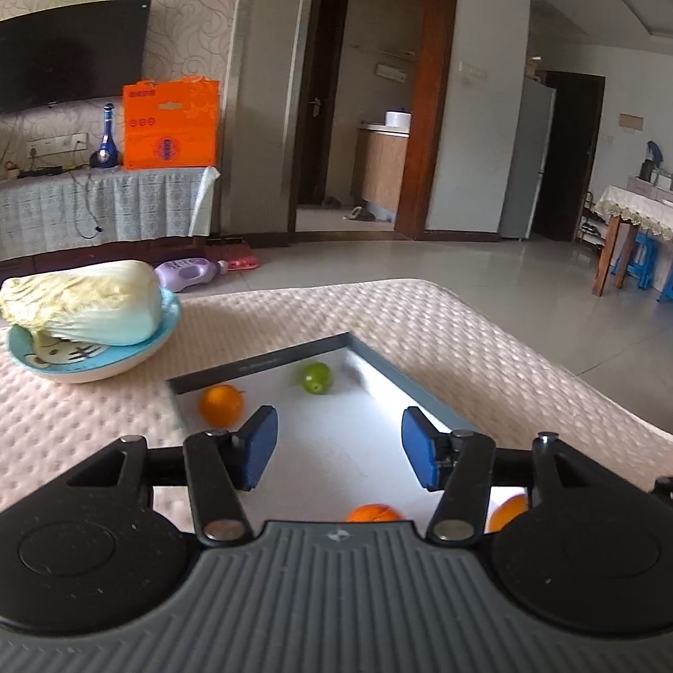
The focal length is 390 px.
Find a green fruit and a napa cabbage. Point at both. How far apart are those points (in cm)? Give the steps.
Green fruit: pixel (317, 377), depth ≈ 32.7 cm
Napa cabbage: pixel (83, 303), depth ≈ 30.8 cm
Offset across the image ≈ 23.3 cm
Depth offset = 32.7 - 30.8 = 1.9 cm
Total distance = √(offset across the image² + depth offset²) = √(23.3² + 1.9²) = 23.4 cm
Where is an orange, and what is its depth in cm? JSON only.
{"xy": [221, 404], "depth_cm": 27.4}
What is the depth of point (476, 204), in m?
2.74
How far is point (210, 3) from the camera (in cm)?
137.7
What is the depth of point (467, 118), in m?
2.33
